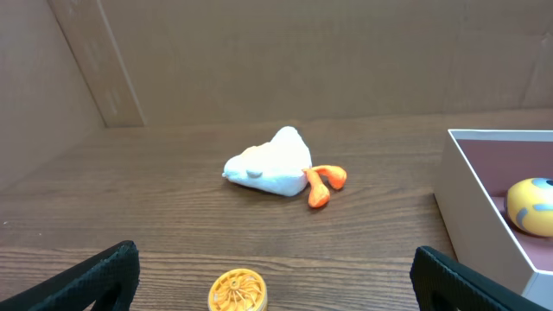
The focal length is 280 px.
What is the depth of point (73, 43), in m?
0.59
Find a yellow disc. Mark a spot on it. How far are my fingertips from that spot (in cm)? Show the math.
Where the fingertips would meet: pixel (274, 255), depth ~ 9.5 cm
Yellow disc: pixel (238, 288), depth ~ 24.6 cm
Forward = object depth - fingertip depth = 24.6 - 9.5 = 15.1 cm
Right of the fingertips ~ -3.3 cm
Down from the fingertips ~ 8.3 cm
Distance = sqrt(forward**2 + right**2 + down**2) = sqrt(15.1**2 + (-3.3)**2 + 8.3**2) = 17.5 cm
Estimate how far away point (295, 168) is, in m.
0.36
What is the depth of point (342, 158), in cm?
46.1
